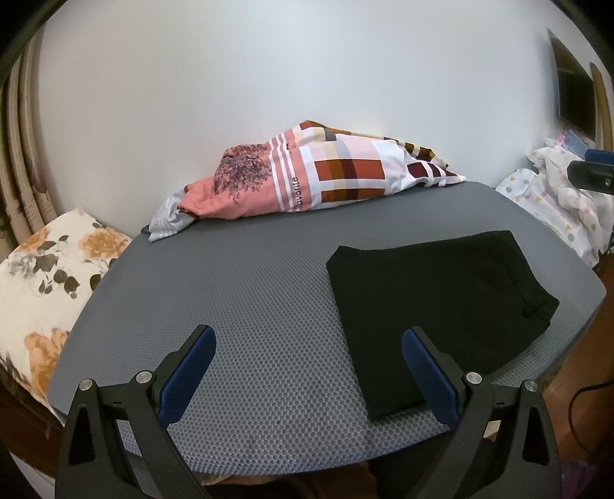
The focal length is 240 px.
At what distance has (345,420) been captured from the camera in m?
0.18

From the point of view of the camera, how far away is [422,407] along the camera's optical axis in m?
0.18

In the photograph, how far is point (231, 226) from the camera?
545 millimetres

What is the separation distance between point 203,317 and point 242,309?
0.201 feet

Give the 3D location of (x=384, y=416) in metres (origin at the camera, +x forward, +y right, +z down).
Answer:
(0.180, 0.073, 0.150)

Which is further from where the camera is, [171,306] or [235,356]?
[171,306]

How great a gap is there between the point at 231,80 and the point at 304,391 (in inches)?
28.50

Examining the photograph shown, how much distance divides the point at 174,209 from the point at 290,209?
1.063 ft

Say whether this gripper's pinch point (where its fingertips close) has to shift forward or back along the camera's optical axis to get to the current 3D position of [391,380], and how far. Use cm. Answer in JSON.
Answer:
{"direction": "forward", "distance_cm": 6.9}

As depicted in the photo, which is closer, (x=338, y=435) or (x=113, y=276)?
(x=338, y=435)

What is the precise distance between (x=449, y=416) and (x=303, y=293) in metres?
0.28

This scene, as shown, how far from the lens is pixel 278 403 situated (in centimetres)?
20.8

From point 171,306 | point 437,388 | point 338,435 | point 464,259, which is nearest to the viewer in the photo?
point 437,388

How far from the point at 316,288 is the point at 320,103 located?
1.775 feet

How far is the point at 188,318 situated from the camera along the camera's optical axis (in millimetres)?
314

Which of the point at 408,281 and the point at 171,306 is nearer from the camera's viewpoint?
the point at 408,281

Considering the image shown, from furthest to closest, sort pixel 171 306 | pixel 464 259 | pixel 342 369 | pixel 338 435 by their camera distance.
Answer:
pixel 171 306
pixel 464 259
pixel 342 369
pixel 338 435

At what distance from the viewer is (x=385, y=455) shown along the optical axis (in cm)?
15.3

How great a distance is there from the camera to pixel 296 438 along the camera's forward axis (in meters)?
0.17

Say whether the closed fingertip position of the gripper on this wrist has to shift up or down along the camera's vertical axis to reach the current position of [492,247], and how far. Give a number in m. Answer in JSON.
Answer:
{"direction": "up", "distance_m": 0.053}

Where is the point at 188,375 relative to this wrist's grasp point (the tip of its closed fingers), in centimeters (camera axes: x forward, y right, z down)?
(-5.4, -4.8, 1.1)

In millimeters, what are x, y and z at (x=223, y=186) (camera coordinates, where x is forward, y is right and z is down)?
(545, -214, -184)

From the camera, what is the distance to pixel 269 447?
168 mm

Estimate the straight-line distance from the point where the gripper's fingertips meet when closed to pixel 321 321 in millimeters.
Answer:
166

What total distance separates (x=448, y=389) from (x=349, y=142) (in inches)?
23.18

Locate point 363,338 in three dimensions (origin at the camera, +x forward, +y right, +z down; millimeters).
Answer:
(244, 61, 86)

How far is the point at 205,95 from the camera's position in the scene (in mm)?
502
